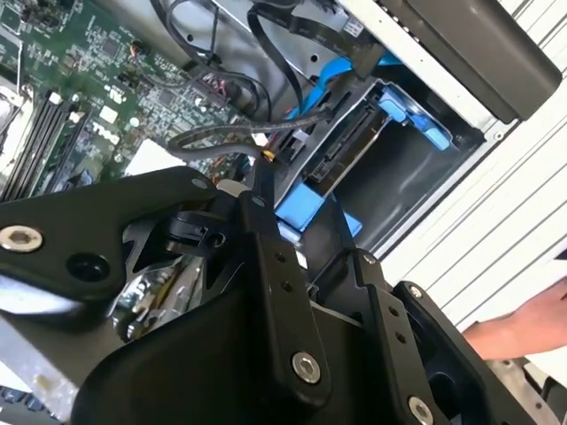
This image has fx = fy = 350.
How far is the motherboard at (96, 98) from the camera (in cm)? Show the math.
Physical size ≈ 18.3 cm
Edge pixels: (24, 100), (225, 97)
Apparent size = √((225 − 24)² + (100 − 97)²) = 201 px
Depth = focal length × physical size ÷ apparent size = 350 × 18.3 ÷ 201 = 31.9 cm
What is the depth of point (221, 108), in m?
0.324
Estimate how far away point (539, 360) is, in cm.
65.7
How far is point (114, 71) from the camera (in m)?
0.310
